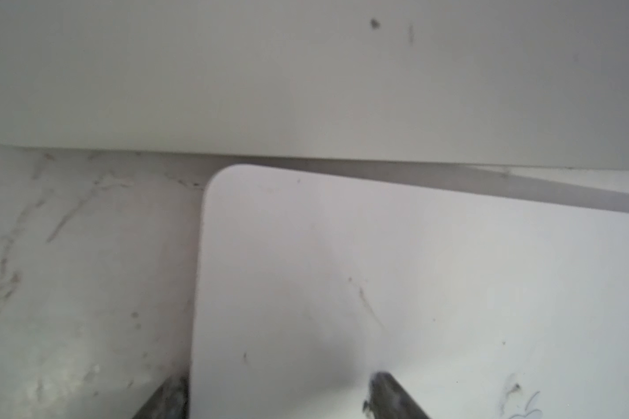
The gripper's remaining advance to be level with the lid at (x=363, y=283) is 17 millimetres.
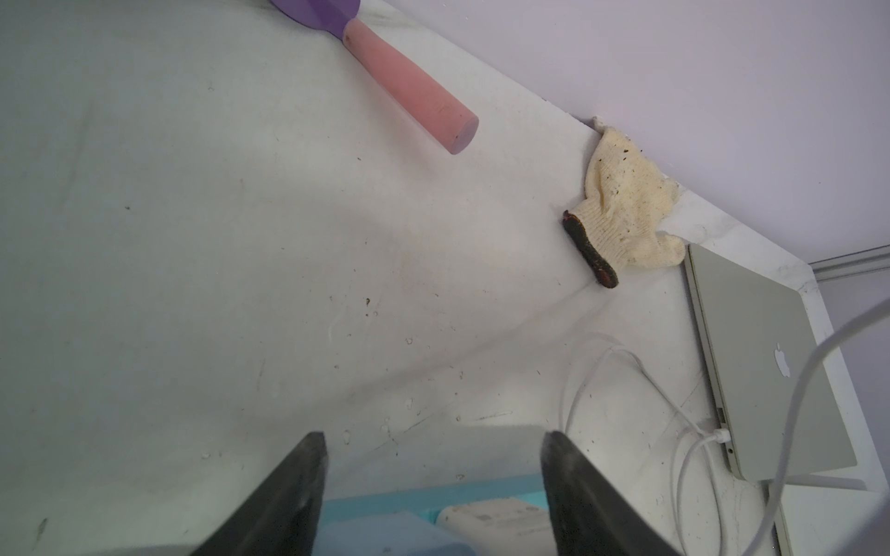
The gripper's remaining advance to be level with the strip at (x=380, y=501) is 23 millimetres.
